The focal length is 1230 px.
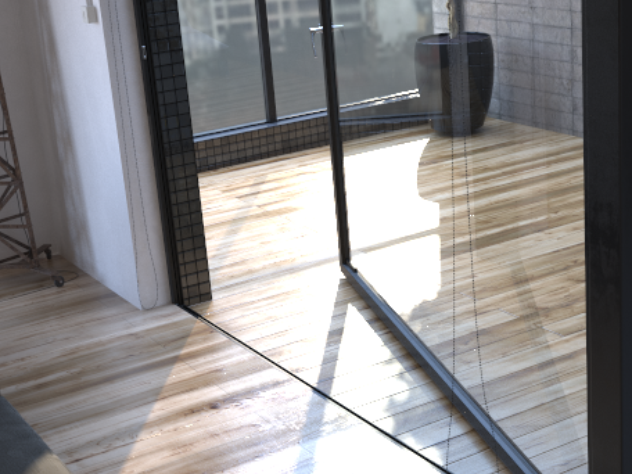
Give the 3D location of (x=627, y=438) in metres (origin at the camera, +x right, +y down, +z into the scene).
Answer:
(0.69, 0.45, 2.69)

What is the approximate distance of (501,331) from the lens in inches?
135

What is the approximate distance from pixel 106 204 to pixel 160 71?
62 cm

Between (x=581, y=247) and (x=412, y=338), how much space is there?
157cm

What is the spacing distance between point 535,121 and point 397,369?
150cm

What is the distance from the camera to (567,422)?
3037mm

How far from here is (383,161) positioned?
4.36 meters

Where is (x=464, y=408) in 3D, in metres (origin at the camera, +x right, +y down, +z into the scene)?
(0.46, 0.53, 3.79)

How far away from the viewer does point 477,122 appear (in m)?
3.35

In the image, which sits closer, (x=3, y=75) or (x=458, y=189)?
(x=458, y=189)

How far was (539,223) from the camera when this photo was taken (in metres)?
3.03

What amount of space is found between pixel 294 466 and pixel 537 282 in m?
0.95

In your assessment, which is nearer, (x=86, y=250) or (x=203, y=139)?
(x=86, y=250)

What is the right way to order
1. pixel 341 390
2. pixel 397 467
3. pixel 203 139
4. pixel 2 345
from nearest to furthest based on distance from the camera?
1. pixel 397 467
2. pixel 341 390
3. pixel 2 345
4. pixel 203 139

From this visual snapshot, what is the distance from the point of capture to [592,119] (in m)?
2.54

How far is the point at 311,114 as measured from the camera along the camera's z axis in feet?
24.8

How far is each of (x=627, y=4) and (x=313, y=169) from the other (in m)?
4.63

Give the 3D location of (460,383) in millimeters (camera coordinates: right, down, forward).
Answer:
(456, 460, 3852)

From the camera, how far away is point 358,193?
479 cm

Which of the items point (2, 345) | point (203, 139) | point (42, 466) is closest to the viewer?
point (42, 466)

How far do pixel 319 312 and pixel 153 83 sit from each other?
1.09 metres

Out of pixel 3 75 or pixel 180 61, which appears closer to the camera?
pixel 180 61

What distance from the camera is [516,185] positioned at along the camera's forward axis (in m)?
3.14
